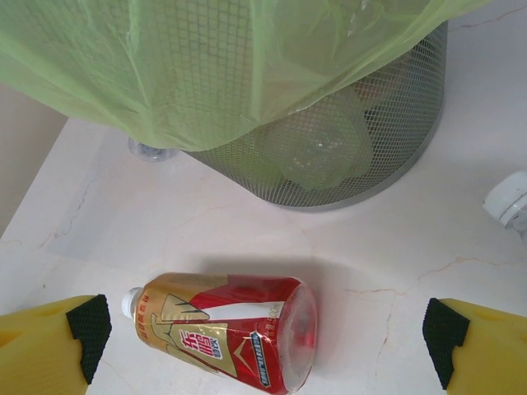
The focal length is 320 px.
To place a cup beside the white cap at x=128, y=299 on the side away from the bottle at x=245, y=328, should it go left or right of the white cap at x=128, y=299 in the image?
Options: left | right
left

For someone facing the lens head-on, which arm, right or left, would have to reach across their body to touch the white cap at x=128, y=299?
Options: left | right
left

